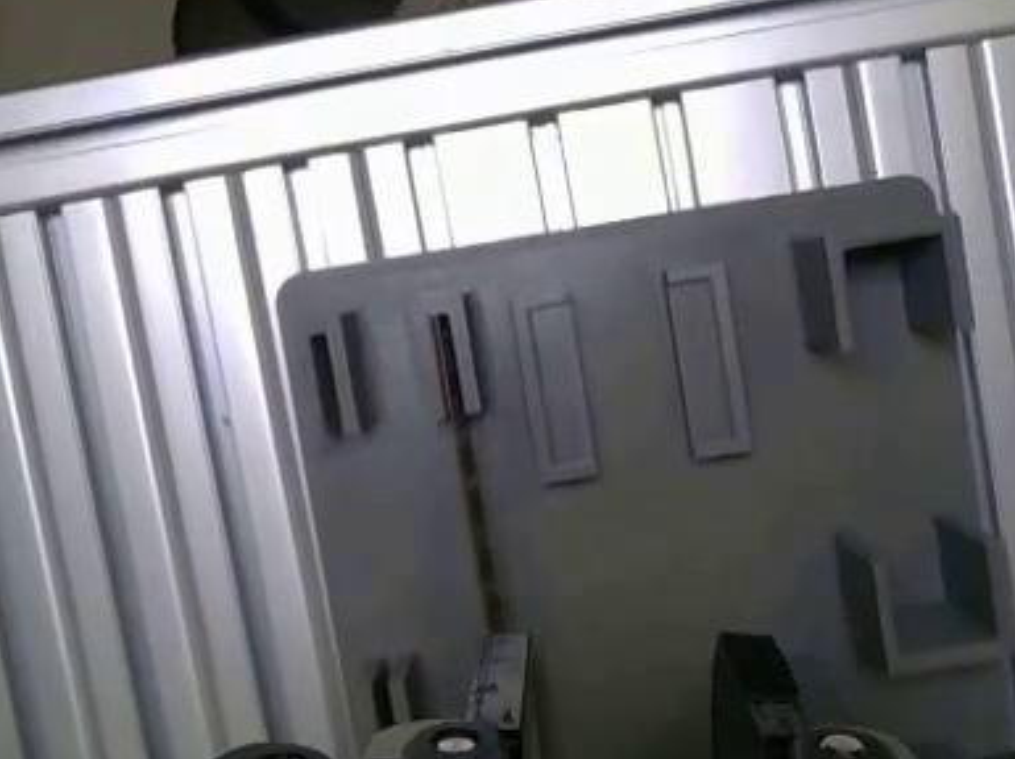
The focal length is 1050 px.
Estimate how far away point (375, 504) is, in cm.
32.6
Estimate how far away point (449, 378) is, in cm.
30.3
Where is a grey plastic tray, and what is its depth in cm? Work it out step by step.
Position in the image: (718, 409)
Edges: (331, 610), (976, 504)
Size in the image = √((976 − 331)² + (610 − 504)²) = 654 px
Physical size ≈ 20.6 cm
Depth = focal length × physical size ÷ size in the image = 1050 × 20.6 ÷ 654 = 33.1 cm
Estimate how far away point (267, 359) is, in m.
0.33
